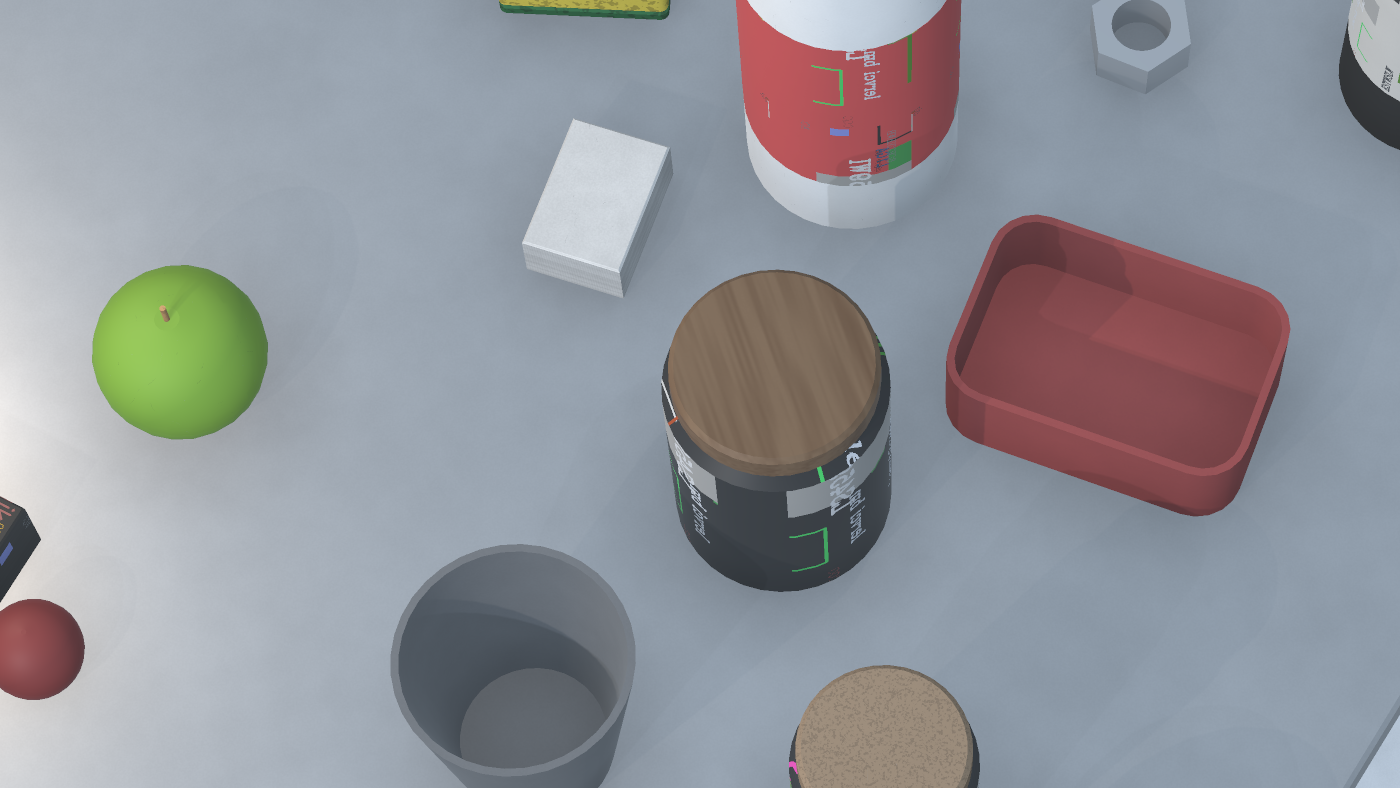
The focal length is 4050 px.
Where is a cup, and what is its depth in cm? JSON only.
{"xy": [516, 668], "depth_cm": 159.9}
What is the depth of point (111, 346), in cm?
160.6
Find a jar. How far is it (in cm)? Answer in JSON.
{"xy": [779, 430], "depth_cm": 149.7}
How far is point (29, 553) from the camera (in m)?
1.630
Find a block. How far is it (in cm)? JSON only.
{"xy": [598, 208], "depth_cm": 165.4}
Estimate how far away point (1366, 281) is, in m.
1.654
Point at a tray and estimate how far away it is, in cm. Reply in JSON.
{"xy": [1115, 364], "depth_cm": 164.2}
